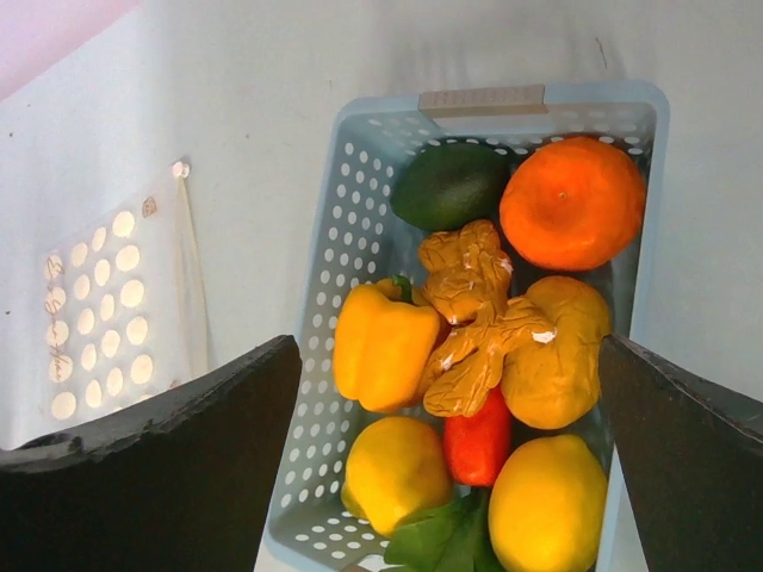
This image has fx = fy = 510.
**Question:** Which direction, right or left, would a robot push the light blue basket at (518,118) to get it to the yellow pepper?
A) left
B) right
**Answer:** A) left

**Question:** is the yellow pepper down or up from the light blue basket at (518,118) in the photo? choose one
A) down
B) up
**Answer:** A) down

